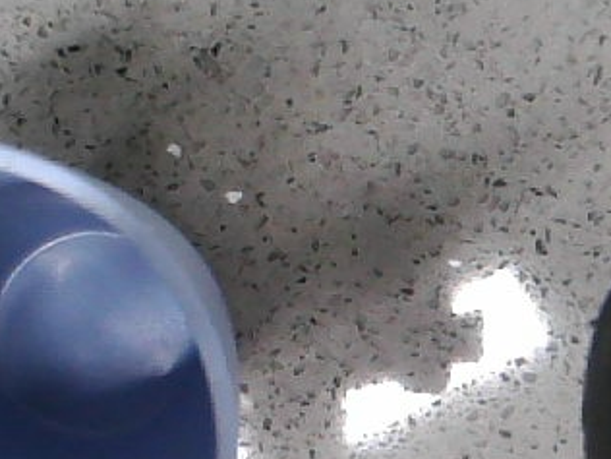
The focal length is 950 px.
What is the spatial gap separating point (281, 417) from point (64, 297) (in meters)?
0.058

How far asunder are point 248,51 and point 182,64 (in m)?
0.016

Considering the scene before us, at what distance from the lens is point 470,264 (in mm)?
225

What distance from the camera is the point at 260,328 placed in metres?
0.226

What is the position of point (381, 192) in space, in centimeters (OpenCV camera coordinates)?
(1.8, -0.9, 22.5)

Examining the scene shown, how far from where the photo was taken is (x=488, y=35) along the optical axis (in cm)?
22.4

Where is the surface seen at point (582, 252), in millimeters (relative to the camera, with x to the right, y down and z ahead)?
(66, 5, 225)

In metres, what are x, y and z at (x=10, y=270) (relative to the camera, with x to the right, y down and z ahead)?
(-0.069, 0.009, 0.223)

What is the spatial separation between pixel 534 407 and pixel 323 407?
0.163ft

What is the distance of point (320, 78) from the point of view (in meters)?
0.224

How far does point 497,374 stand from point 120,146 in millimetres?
104

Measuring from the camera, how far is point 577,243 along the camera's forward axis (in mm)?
225

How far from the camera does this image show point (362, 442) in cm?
22.7

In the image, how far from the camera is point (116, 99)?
0.735 feet

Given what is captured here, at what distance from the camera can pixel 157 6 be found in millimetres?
223

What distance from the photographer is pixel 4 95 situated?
22.4 centimetres

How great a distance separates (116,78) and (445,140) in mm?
80
